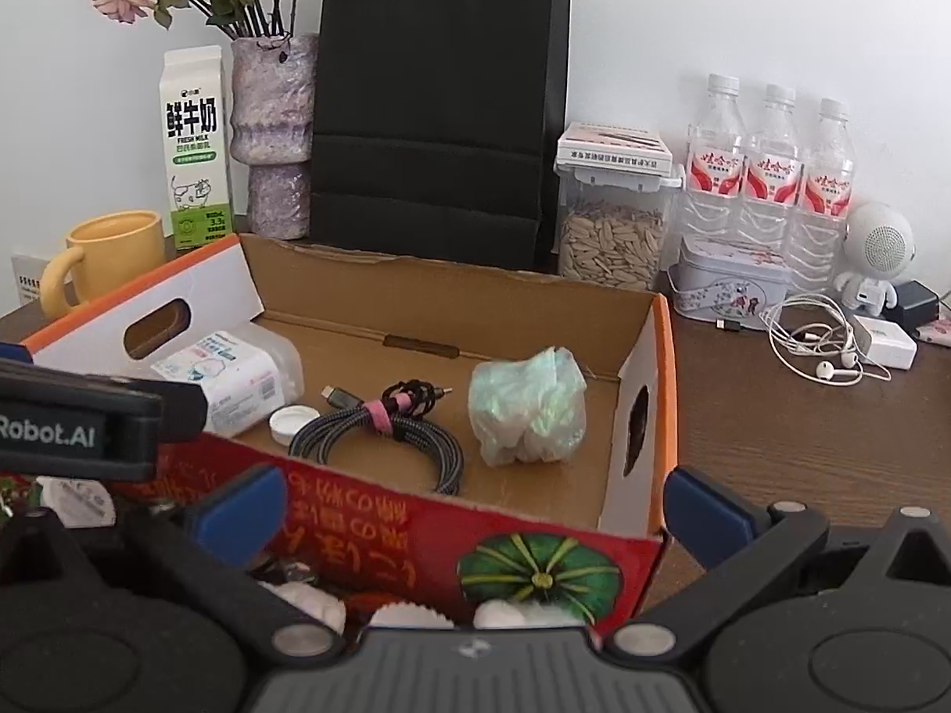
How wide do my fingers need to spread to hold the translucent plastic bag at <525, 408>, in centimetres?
5.9 centimetres
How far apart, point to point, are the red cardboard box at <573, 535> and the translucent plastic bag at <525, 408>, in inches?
4.3 inches
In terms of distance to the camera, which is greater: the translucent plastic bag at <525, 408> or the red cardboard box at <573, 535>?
The translucent plastic bag
